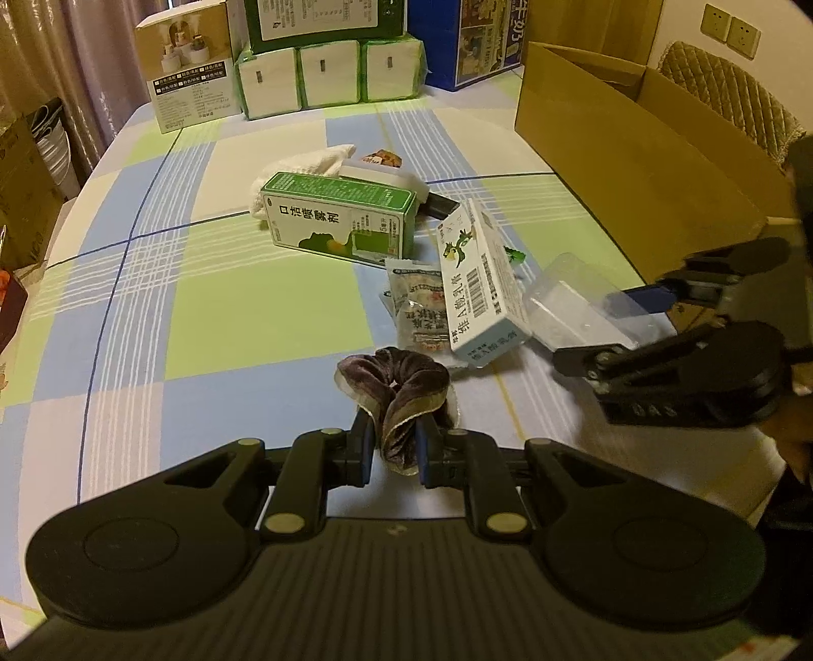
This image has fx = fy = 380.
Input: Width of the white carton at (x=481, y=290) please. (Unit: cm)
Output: Around 4.4 cm
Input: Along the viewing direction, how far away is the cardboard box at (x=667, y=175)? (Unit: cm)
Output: Around 22.3 cm
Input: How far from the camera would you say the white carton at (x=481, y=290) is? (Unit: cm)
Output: Around 21.0 cm
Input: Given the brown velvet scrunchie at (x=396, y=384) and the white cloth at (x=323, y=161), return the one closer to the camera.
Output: The brown velvet scrunchie
